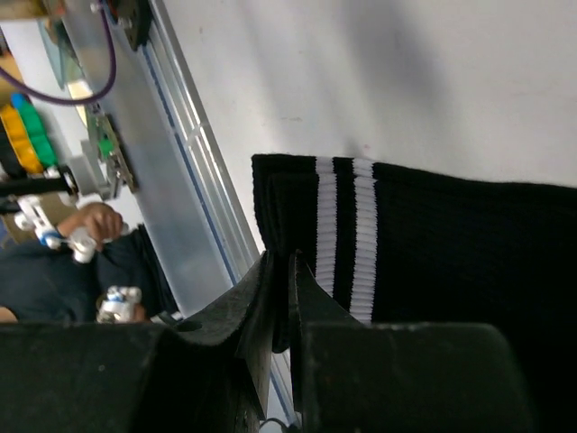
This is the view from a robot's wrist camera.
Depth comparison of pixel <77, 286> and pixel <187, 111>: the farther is pixel <77, 286>.
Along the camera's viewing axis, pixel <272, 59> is 182mm out.
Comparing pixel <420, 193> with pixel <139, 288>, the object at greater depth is pixel <139, 288>.
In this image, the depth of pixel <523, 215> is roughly 102mm.
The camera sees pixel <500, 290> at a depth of 114mm.
